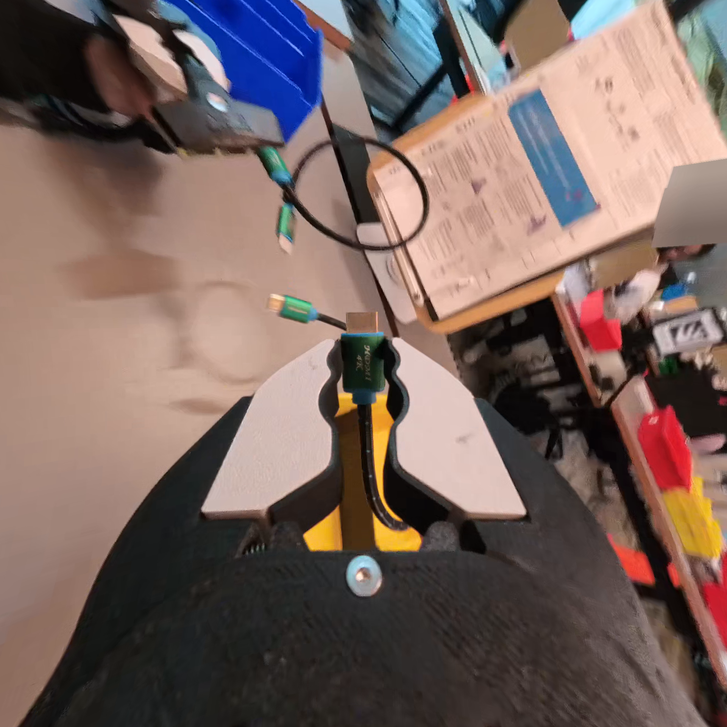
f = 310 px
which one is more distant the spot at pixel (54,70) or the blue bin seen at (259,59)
blue bin seen at (259,59)
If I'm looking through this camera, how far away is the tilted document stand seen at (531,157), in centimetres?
46.3
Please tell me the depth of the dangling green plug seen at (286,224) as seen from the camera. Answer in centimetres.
26.0
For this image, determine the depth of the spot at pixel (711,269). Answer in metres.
4.082
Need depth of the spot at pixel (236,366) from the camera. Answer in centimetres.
40.0
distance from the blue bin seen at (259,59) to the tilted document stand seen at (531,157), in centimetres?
42.2
